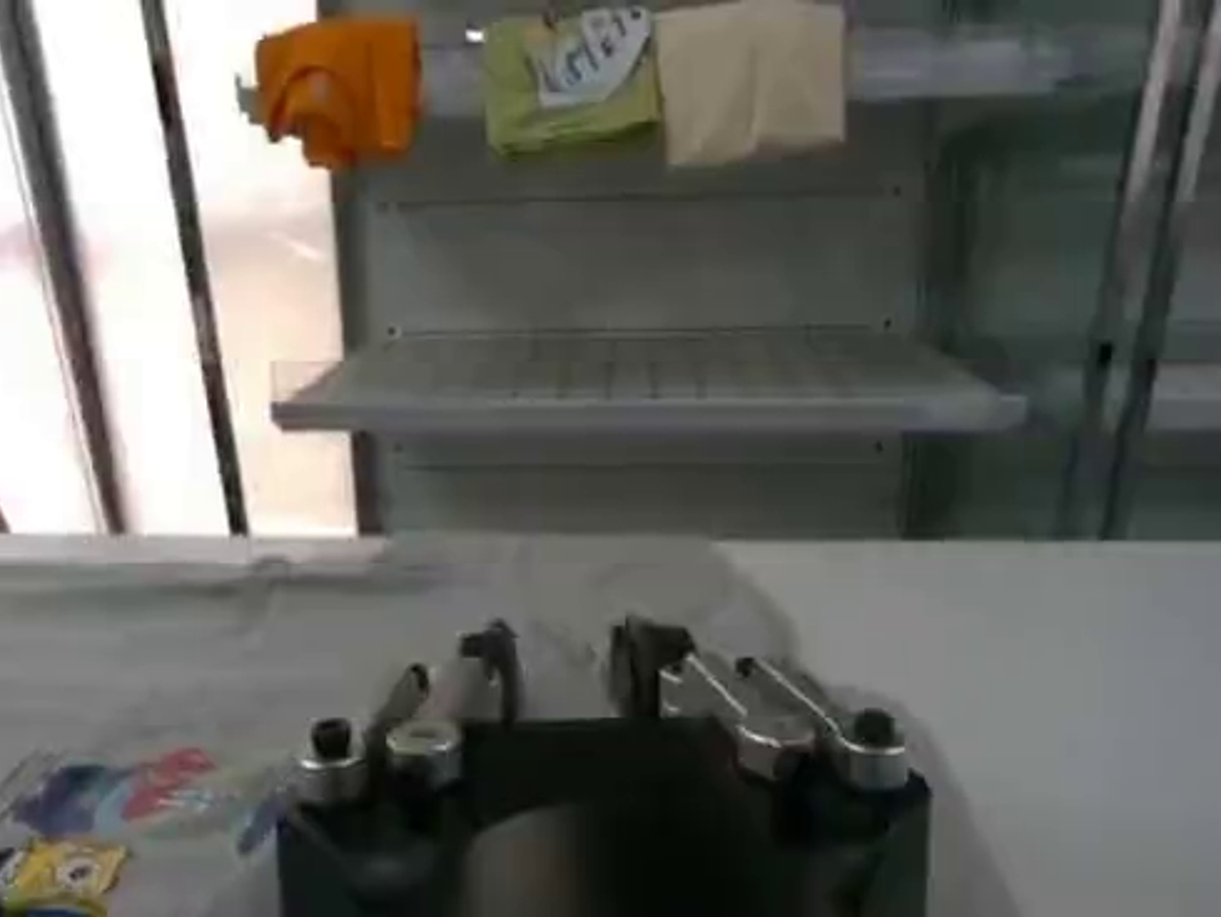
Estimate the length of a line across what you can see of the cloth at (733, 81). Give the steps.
Physical size ≈ 18.5 cm
Edges: (664, 89), (842, 70)
Size in pixels = √((842 − 664)² + (89 − 70)²) = 179 px
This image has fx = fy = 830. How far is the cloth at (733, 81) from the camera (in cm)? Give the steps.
Distance = focal length × physical size / size in pixels = 830 × 18.5 / 179 = 85.8 cm
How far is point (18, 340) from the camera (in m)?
1.757
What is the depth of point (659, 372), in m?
1.100
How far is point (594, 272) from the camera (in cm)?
131.0
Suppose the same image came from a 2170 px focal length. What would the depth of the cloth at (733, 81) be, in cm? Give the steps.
Distance = focal length × physical size / size in pixels = 2170 × 18.5 / 179 = 224.3 cm
